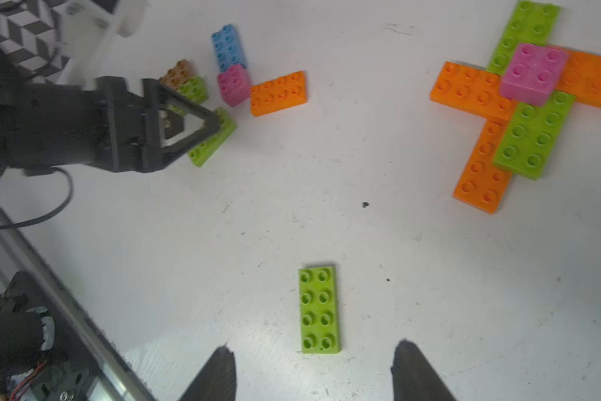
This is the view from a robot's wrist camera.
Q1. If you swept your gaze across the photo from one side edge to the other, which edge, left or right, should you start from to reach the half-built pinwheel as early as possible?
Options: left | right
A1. right

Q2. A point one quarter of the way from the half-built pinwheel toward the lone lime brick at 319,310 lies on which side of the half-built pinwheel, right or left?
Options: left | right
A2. left

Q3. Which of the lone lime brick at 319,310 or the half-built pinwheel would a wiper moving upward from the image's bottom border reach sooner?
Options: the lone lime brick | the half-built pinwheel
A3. the lone lime brick

